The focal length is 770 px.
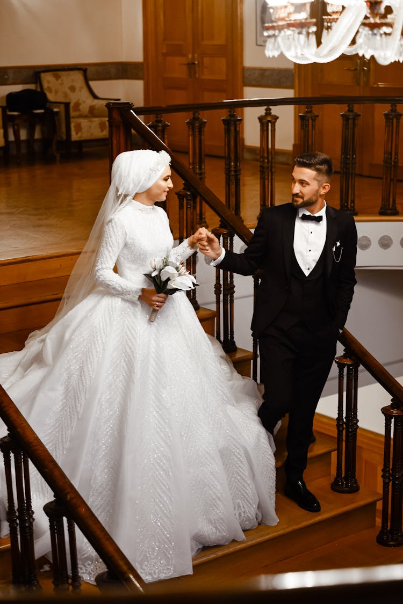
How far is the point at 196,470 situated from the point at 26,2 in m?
8.44

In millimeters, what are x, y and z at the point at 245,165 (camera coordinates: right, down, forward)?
(538, -1676, 9469)

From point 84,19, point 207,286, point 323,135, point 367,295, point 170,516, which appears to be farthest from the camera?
point 84,19

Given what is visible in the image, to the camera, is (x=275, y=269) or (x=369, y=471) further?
(x=369, y=471)

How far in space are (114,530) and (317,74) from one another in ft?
22.9

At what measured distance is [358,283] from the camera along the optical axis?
701 centimetres

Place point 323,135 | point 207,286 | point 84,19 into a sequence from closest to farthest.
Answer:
1. point 207,286
2. point 323,135
3. point 84,19

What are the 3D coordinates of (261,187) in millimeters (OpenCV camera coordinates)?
(465, -892, 5980)

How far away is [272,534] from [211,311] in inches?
68.3

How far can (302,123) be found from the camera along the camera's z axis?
19.9 ft

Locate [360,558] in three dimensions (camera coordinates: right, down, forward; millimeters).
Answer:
(719, 1163, 3490)

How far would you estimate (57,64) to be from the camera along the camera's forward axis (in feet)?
34.1

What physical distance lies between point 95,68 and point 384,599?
36.3 ft

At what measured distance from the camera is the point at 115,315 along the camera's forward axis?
128 inches

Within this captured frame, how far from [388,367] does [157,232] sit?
4.90 m

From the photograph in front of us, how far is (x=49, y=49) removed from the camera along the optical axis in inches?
404

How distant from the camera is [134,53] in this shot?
1087cm

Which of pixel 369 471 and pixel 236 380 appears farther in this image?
pixel 369 471

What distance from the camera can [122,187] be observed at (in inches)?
130

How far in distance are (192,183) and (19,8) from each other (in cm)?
689

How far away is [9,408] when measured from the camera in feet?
7.47

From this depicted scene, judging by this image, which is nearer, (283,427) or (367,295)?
(283,427)

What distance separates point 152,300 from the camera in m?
3.19
